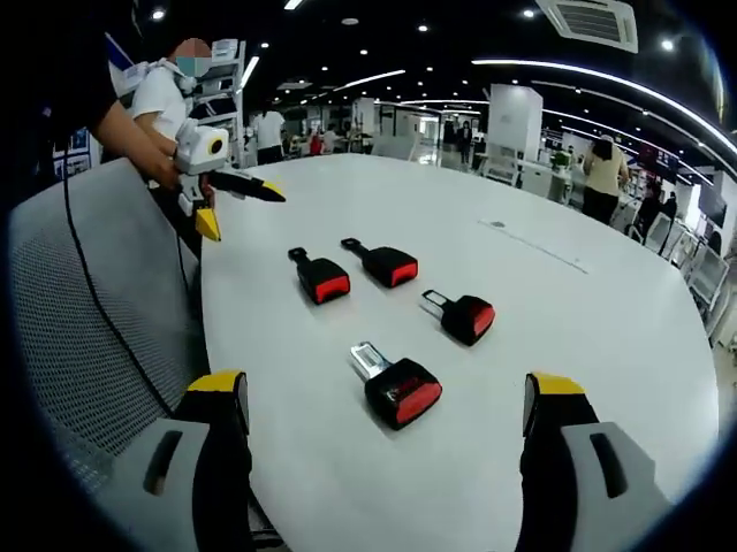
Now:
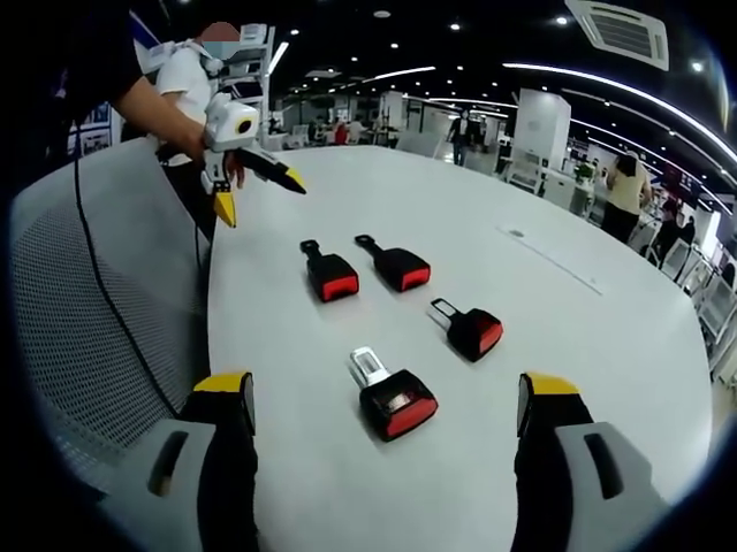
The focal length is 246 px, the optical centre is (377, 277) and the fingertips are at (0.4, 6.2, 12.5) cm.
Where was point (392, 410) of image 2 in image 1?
[399, 397]
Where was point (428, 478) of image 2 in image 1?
[441, 461]
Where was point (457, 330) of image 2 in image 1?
[450, 318]
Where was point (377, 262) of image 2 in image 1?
[365, 263]
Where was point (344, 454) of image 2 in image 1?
[355, 447]
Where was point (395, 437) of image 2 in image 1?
[405, 424]
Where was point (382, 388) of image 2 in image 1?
[386, 378]
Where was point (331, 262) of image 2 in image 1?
[320, 266]
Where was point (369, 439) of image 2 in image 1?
[378, 429]
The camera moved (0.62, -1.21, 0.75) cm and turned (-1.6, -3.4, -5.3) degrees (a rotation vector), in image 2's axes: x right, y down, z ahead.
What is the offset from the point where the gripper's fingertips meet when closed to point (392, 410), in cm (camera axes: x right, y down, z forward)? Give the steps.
In image 1: (399, 397)
Lens distortion: too large to triangulate
Depth ~ 16.1 cm
Right of the camera ~ 1.1 cm
Down from the camera ~ 9.7 cm
Offset = (right, down, depth) - fingertips = (1.1, 9.7, 16.1) - (0.4, 6.2, 12.5) = (0.7, 3.5, 3.6) cm
Is that point where the fingertips would close? no
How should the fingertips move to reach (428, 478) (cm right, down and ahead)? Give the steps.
In image 1: (441, 461)
Lens distortion: too large to triangulate
Depth ~ 13.7 cm
Right of the camera ~ 4.0 cm
Down from the camera ~ 15.4 cm
Offset = (right, down, depth) - fingertips = (4.0, 15.4, 13.7) - (0.4, 6.2, 12.5) = (3.6, 9.2, 1.2) cm
Is that point where the fingertips would close? no
